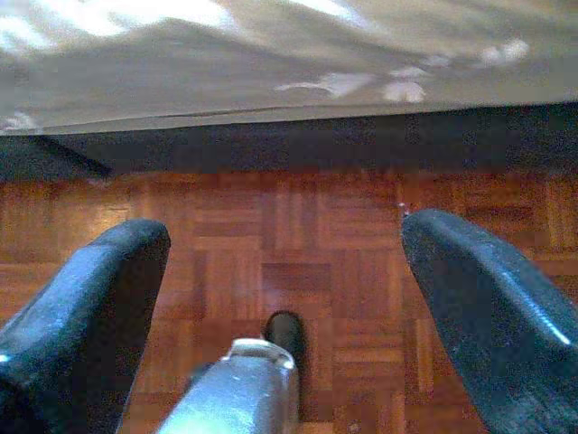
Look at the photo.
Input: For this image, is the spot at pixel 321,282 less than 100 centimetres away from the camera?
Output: yes
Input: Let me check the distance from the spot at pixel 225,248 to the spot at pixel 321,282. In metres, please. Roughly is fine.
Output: The distance from the spot at pixel 225,248 to the spot at pixel 321,282 is 0.19 metres.
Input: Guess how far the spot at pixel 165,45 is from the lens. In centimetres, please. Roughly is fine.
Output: From where the picture was taken, the spot at pixel 165,45 is about 31 centimetres away.
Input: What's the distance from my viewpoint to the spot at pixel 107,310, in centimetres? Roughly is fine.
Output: The range from the camera to the spot at pixel 107,310 is 7 centimetres.
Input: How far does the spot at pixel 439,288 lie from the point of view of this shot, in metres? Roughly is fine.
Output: Looking through the camera, the spot at pixel 439,288 is about 0.08 metres away.
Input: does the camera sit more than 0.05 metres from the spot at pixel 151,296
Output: yes
